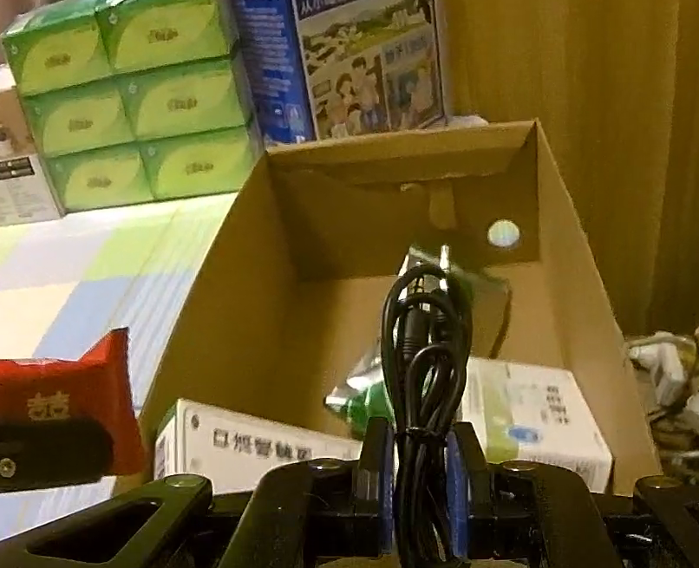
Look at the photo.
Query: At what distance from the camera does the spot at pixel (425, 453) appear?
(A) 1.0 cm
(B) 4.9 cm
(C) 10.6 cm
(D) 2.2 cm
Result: (C)
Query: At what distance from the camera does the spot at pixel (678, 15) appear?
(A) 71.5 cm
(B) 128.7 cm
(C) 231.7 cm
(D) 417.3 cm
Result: (A)
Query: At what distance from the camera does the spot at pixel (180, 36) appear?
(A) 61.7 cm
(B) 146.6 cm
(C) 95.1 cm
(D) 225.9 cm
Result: (A)
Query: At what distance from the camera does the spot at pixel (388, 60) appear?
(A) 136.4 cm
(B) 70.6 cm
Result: (B)
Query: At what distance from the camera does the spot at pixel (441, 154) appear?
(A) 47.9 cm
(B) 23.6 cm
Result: (A)
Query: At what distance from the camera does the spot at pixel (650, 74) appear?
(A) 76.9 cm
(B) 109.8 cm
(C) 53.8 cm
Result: (A)
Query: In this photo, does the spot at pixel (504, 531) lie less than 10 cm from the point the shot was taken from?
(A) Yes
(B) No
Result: (A)
